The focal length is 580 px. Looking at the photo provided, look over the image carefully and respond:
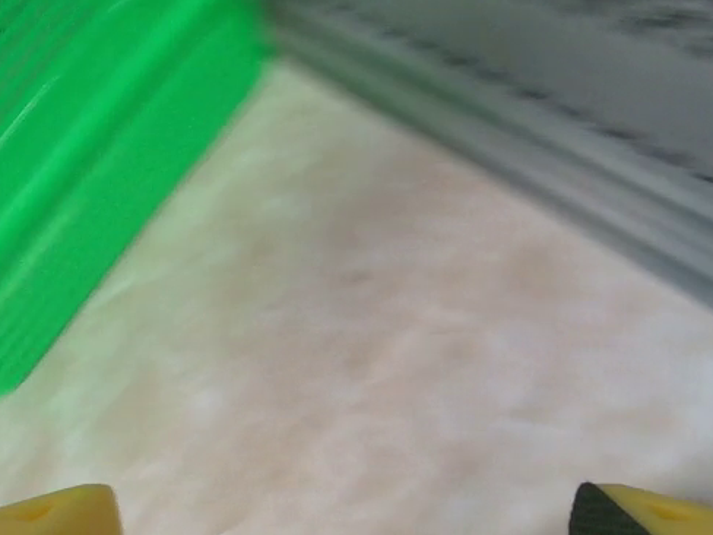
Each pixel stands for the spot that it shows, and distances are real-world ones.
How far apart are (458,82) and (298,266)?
5.51 inches

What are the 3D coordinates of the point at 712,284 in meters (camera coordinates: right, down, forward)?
(0.152, 0.007, 0.245)

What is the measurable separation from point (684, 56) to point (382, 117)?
6.16 inches

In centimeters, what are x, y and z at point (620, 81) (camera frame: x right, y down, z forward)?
(12.8, -9.0, 28.4)

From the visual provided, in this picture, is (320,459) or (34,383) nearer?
(320,459)

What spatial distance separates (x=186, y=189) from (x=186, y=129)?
44 millimetres

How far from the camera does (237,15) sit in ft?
1.100

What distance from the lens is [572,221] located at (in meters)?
0.275

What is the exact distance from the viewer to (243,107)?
39.0cm

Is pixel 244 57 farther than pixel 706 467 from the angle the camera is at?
Yes

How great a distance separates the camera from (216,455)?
295mm

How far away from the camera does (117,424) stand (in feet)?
1.074

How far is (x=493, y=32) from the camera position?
0.326m

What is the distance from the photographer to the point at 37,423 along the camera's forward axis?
1.151 ft

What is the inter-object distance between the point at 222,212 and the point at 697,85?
0.848 feet

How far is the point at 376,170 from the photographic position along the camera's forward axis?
328 mm

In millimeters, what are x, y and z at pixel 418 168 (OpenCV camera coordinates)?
(34, -54, 318)

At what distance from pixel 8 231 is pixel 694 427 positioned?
1.054 ft

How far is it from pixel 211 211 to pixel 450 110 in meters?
0.159

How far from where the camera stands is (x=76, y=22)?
18.89 inches
